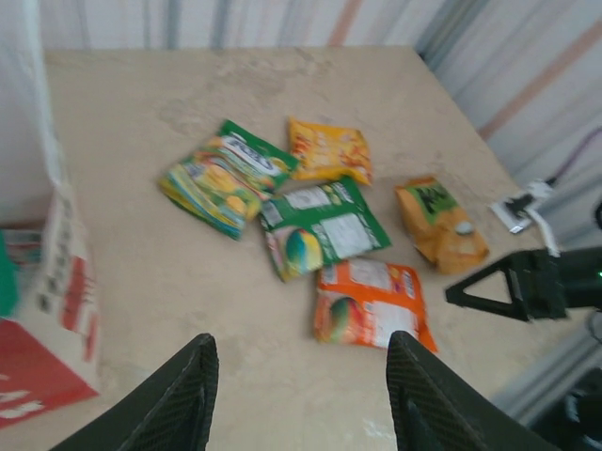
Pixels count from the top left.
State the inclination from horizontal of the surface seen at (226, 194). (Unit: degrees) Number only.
6

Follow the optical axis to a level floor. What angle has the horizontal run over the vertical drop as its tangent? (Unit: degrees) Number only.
35

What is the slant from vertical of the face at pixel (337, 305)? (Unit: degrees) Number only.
74

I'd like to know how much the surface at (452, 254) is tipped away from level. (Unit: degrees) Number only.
15

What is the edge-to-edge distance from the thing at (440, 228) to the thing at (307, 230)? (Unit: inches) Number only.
2.0

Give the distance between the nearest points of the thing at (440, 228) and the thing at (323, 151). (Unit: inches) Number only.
1.5

